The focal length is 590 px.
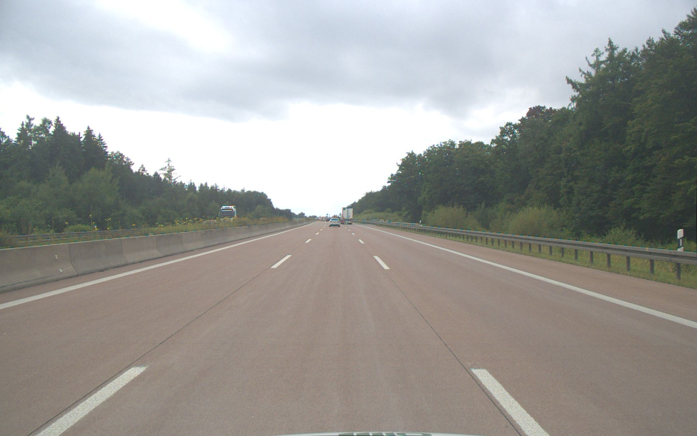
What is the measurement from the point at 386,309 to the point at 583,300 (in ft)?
13.5

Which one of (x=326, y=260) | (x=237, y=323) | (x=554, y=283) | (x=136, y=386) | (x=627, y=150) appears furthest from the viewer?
(x=627, y=150)

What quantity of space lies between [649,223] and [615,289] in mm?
47758

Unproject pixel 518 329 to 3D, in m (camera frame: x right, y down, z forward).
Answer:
(2.29, 1.53, 8.18)

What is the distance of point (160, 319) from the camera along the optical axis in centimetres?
863

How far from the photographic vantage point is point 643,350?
6.99 metres

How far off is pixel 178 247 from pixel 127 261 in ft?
19.7

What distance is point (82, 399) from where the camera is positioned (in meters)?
4.99

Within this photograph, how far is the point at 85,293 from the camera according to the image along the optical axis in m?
11.6

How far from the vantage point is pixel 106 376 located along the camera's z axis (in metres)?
5.66

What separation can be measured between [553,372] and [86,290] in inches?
382

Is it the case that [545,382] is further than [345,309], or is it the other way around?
[345,309]

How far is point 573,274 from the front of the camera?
16.6 m

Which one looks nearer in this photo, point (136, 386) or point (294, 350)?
point (136, 386)

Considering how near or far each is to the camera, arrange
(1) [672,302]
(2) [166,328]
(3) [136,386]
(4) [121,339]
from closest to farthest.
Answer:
1. (3) [136,386]
2. (4) [121,339]
3. (2) [166,328]
4. (1) [672,302]

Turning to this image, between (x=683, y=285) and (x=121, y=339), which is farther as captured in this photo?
(x=683, y=285)

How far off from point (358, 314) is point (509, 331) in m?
2.48

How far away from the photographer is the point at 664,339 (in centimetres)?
765

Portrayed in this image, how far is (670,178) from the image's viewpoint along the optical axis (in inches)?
1994

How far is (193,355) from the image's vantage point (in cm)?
657

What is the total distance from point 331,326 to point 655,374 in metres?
4.15

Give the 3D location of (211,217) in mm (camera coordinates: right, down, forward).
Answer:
(-8280, 156, 34122)

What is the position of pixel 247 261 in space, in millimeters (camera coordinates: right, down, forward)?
(-3656, 1534, 20112)
